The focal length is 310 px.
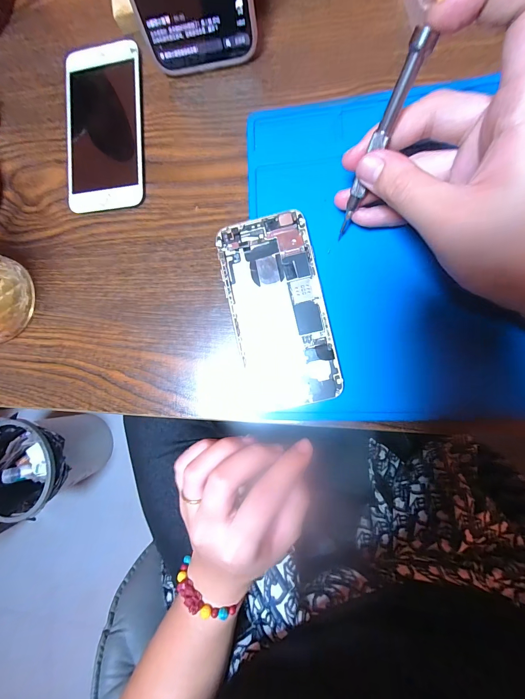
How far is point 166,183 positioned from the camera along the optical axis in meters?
0.246

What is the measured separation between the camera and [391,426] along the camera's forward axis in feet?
0.697

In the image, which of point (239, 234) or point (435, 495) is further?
point (435, 495)

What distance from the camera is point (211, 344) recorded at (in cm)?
23.6

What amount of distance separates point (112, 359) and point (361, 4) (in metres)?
0.325

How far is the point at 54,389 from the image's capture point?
25.6 centimetres

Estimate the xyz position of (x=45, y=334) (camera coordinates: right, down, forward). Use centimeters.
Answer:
(-18.2, -1.3, 26.0)

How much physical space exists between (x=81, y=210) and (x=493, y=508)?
1.747ft

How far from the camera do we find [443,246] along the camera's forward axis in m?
0.158

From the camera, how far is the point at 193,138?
24.7 cm

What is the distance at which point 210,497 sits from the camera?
0.197m

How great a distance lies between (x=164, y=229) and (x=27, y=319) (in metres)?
0.139

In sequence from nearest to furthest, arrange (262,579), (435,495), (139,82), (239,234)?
(239,234)
(139,82)
(262,579)
(435,495)

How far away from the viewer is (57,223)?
0.260 metres

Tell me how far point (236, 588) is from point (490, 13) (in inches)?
14.75

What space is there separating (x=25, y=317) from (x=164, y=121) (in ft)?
0.645

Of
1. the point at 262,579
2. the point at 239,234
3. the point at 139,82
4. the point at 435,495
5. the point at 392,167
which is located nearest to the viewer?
the point at 392,167

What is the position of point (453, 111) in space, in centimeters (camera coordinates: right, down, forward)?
(9.8, -12.3, 16.1)

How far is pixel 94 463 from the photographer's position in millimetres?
990

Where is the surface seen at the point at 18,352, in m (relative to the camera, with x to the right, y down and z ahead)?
(-0.208, 0.003, 0.265)

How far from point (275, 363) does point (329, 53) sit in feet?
0.771

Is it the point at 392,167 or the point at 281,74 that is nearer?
the point at 392,167
